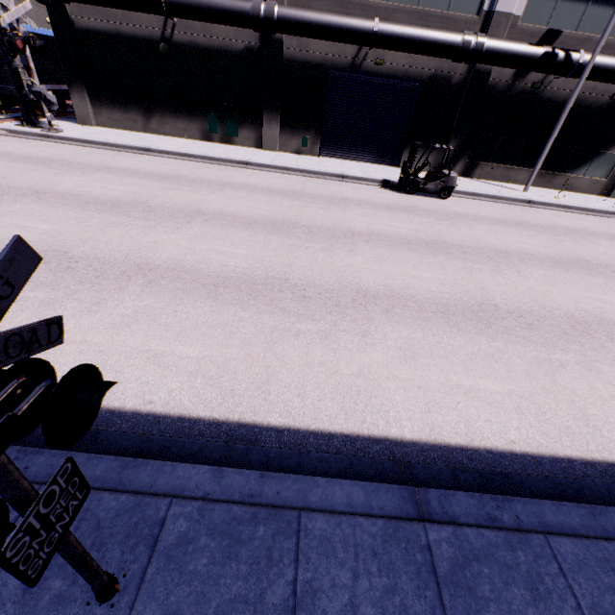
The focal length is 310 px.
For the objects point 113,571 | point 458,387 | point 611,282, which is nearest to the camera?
point 113,571

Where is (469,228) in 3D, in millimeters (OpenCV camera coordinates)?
(6282, -3076, 11930)

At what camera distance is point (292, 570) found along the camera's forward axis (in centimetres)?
266

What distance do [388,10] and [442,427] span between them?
1969cm

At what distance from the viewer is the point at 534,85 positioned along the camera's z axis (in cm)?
1644

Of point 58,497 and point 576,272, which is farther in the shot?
point 576,272

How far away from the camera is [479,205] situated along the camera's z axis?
595 inches

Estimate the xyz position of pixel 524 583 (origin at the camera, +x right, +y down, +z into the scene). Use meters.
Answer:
(1.96, 2.50, 2.78)

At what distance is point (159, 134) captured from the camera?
18.7 metres

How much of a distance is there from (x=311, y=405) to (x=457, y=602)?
2412mm

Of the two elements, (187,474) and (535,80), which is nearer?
(187,474)

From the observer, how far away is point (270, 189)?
1298cm

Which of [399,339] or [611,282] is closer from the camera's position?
[399,339]

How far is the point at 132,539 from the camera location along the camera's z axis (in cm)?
270

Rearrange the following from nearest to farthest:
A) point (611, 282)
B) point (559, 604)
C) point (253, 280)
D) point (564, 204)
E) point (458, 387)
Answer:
point (559, 604), point (458, 387), point (253, 280), point (611, 282), point (564, 204)

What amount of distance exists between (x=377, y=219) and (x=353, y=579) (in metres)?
10.7

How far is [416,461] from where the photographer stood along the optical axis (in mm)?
3889

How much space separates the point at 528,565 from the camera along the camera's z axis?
290 cm

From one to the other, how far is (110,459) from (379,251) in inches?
312

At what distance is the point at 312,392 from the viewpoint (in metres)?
4.58

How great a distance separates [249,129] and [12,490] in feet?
67.4

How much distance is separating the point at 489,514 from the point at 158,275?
6.81 meters

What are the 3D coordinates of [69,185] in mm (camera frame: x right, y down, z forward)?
(-8115, -4148, 10492)
